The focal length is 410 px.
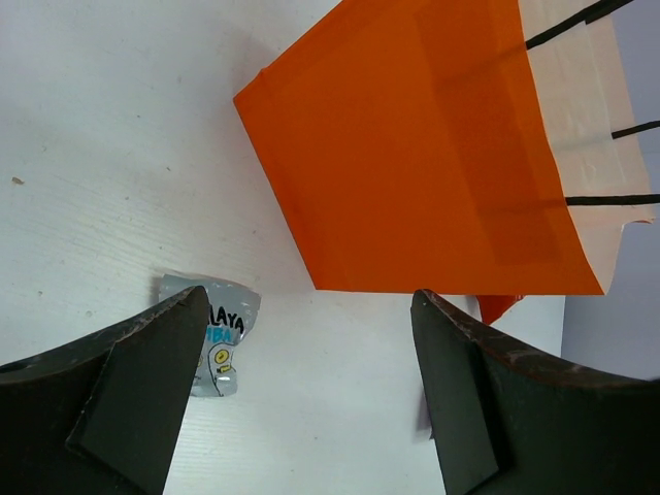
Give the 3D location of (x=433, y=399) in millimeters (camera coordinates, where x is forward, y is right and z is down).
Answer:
(120, 33, 44)

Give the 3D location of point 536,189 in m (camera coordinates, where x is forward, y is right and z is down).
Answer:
(0.204, 0.109, -0.032)

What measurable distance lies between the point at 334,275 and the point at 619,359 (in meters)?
0.645

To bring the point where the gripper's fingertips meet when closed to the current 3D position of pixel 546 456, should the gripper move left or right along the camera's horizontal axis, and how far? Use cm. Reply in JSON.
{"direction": "right", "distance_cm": 4.0}

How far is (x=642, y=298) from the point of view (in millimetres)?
727

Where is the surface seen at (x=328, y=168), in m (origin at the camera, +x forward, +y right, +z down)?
(0.322, 0.005, -0.066)

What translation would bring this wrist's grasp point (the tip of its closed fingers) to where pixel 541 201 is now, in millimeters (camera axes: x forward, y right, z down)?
(56, 117, -42)

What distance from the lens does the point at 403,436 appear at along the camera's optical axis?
1.604 ft

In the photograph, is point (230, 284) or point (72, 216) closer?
point (72, 216)

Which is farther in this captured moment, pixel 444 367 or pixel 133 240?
pixel 133 240

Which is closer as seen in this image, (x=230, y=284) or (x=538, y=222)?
(x=538, y=222)

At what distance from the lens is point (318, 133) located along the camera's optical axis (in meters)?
0.313

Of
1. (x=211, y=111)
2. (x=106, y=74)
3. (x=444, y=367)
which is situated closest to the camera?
(x=444, y=367)

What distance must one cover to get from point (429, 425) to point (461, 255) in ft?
1.115

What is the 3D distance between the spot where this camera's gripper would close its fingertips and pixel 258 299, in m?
0.222

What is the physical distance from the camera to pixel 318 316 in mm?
426

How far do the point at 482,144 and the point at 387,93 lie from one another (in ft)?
0.226

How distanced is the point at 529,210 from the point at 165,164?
280 millimetres

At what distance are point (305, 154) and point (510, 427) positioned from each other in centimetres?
29.2

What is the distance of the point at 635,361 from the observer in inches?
27.69

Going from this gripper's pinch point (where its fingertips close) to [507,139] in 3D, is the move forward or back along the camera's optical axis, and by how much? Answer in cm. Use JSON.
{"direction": "forward", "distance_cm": 5.4}

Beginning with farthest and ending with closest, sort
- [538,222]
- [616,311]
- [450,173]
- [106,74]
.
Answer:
1. [616,311]
2. [106,74]
3. [450,173]
4. [538,222]

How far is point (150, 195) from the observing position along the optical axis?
0.333m

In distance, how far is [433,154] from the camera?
242 millimetres

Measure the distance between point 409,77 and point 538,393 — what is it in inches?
8.25

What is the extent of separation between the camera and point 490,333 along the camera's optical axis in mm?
98

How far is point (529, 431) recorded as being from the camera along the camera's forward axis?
6.4 cm
